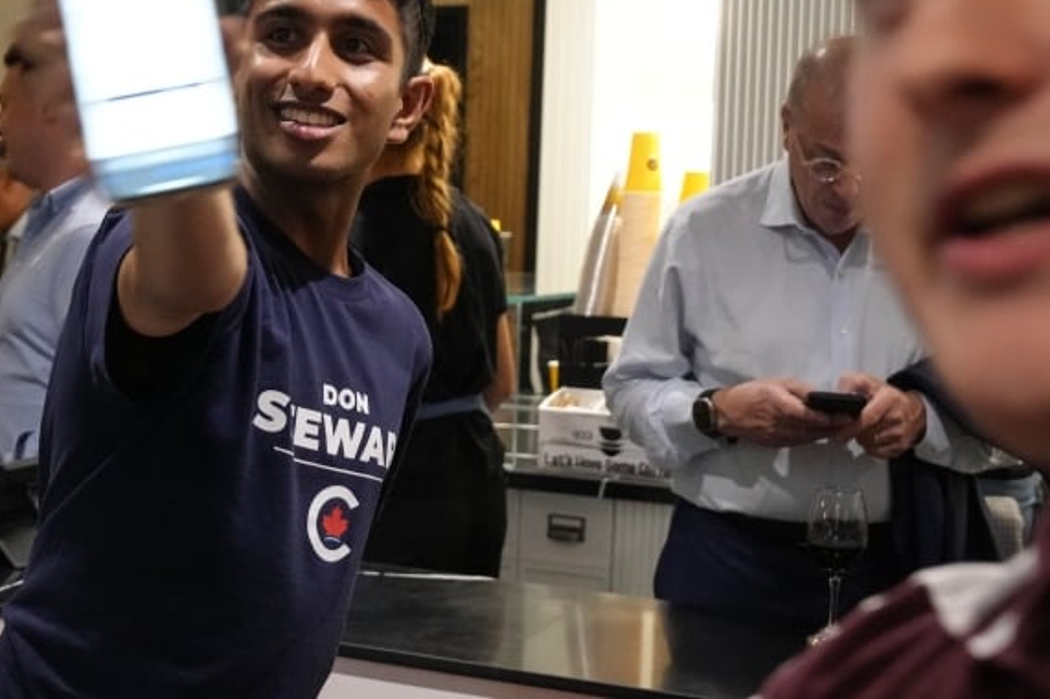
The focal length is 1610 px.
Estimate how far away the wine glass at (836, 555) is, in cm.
217.8
